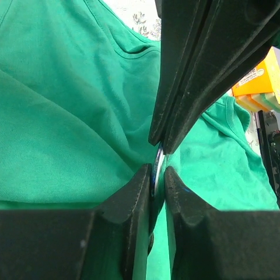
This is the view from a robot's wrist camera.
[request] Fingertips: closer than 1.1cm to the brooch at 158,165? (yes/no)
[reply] No
